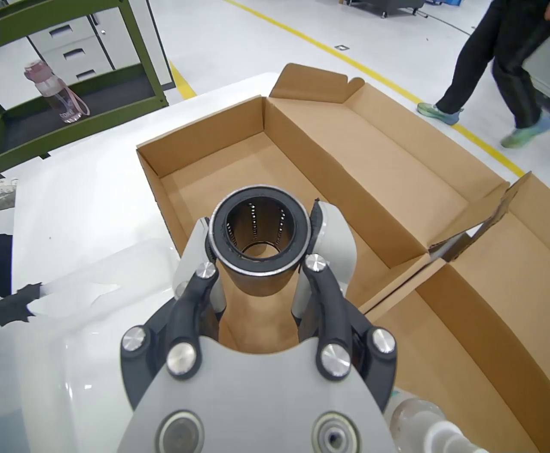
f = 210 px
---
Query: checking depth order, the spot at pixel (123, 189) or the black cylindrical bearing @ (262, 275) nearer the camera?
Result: The black cylindrical bearing @ (262, 275).
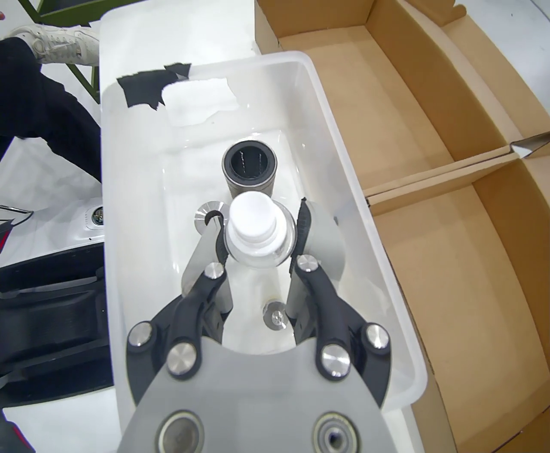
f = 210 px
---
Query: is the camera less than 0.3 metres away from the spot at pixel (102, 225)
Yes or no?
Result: No.
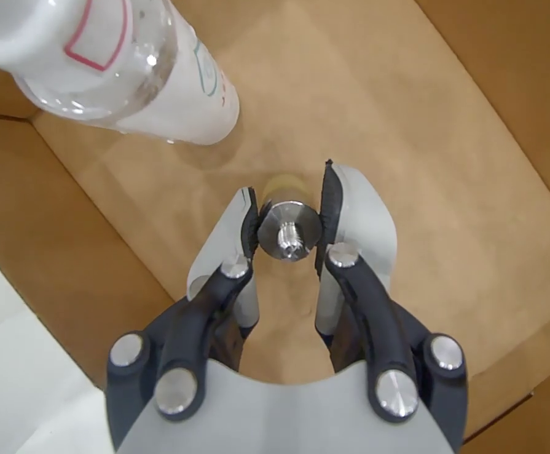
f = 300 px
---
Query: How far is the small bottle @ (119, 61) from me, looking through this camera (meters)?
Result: 0.057 metres.
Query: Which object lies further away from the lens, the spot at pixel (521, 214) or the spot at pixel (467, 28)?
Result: The spot at pixel (521, 214).
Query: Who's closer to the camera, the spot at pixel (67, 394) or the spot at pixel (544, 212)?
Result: The spot at pixel (544, 212).
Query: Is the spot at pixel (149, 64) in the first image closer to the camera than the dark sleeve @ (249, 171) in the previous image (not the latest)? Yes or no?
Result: No.
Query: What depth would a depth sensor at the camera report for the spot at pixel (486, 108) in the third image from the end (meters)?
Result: 1.336 metres.
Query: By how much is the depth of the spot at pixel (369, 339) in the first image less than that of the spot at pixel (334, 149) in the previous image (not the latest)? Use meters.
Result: 0.103 metres.
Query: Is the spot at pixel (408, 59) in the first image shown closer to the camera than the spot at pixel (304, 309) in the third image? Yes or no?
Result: No.
